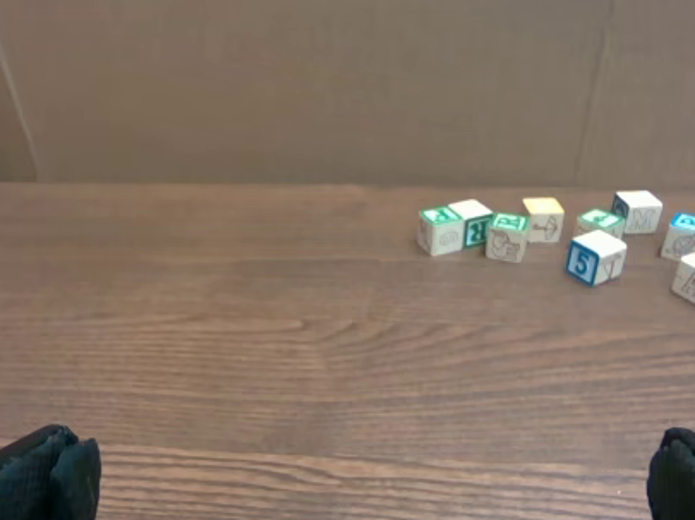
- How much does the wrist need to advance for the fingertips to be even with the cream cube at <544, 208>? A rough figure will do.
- 38 centimeters
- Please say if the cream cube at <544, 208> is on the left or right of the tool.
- right
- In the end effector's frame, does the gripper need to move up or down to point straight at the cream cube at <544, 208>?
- down
